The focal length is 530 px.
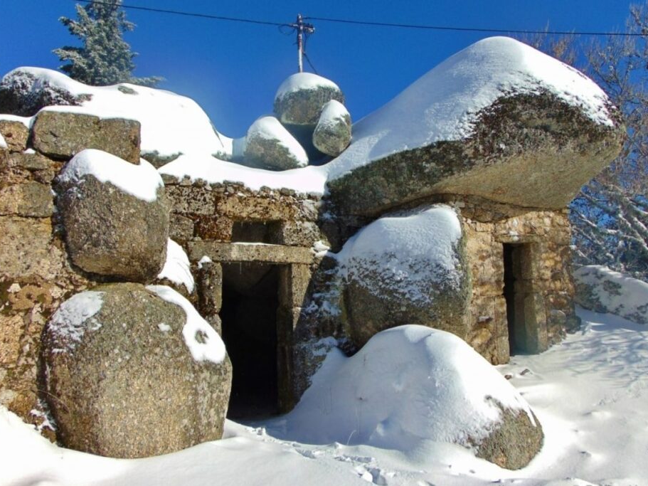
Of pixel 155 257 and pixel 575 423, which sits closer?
pixel 155 257

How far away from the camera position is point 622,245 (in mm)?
10921

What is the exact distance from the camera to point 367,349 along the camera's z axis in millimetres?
4113

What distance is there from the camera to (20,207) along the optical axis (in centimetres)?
297

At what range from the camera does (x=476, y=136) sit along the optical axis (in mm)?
4550

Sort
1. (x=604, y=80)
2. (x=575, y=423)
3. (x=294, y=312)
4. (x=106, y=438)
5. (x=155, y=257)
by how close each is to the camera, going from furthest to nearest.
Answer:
(x=604, y=80) → (x=294, y=312) → (x=575, y=423) → (x=155, y=257) → (x=106, y=438)

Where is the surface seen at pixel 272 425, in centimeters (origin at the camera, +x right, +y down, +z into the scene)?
(-42, 147, 429)

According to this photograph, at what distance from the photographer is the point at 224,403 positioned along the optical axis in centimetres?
306

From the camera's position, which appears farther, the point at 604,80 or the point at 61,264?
the point at 604,80

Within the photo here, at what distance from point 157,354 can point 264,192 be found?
7.41ft

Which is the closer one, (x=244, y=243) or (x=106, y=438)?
(x=106, y=438)

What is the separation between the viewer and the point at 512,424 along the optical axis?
3.37m

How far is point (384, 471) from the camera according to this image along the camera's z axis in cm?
261

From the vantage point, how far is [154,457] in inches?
103

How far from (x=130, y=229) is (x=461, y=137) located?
283 cm

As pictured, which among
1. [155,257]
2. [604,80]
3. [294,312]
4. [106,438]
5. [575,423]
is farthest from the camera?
[604,80]

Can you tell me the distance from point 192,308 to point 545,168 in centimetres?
350

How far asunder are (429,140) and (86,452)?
11.4 feet

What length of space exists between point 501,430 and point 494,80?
2960mm

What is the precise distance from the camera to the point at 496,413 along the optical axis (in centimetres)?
334

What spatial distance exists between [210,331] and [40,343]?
913mm

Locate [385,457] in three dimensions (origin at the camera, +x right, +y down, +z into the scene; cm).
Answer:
(35, 122, 302)

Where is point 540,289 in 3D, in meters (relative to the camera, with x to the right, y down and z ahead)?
(2.37, 0.51, 5.81)
